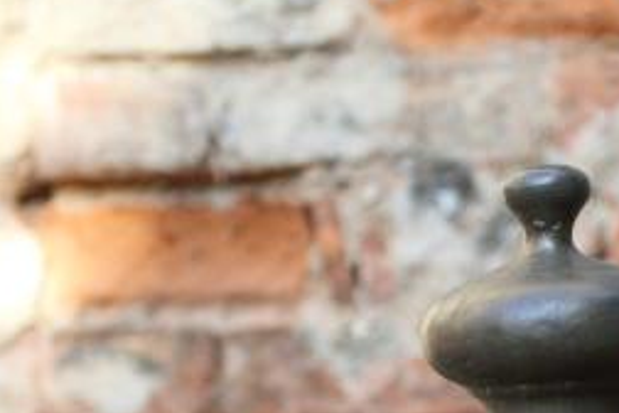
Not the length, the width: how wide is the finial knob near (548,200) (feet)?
The width of the finial knob near (548,200) is 0.1ft.
